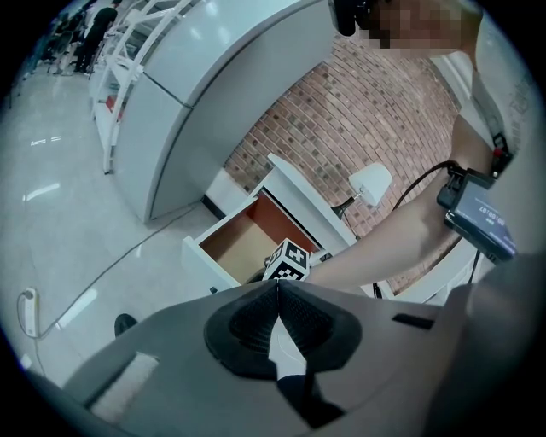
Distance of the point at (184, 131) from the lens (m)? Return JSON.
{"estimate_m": 0.395}
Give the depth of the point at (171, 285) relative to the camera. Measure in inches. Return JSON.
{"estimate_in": 20.7}
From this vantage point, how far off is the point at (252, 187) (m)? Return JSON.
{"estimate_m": 0.976}
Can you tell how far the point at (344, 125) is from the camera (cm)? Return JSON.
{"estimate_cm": 69.4}
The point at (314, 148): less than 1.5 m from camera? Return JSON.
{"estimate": true}
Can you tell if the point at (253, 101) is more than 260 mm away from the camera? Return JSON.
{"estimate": true}
